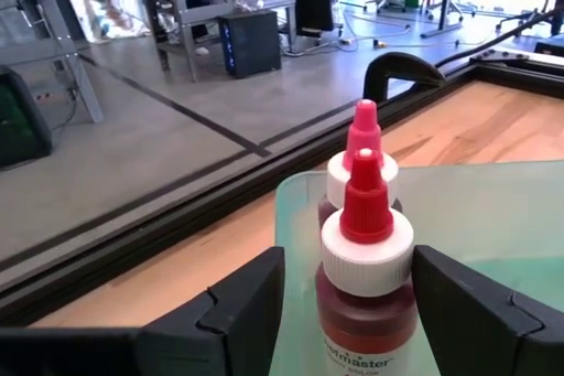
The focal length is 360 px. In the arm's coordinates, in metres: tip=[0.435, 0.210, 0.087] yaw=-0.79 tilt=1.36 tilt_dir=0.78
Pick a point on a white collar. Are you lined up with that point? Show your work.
White collar: at (405, 259)
Where the gripper would land if it went straight down: (351, 263)
Offset right in the picture ≈ 0.014 m
Offset up in the picture ≈ -0.006 m
Picture right, in the arm's axes = (cos(yaw), sin(yaw)) = (cos(-0.79), sin(-0.79)) = (0.704, -0.710)
Picture up, in the arm's axes = (-sin(yaw), cos(yaw)) = (0.710, 0.704)
Move = offset right · picture right + offset up · picture up = 0.014 · (0.704, -0.710) + (-0.006) · (0.710, 0.704) = (0.006, -0.014) m
New position = tip + move = (0.435, 0.210) + (0.006, -0.014) = (0.441, 0.196) m
Length of the move = √(0.006² + (-0.014)²) = 0.015 m
Lined up (within 0.02 m)? 0.015 < 0.02, so yes
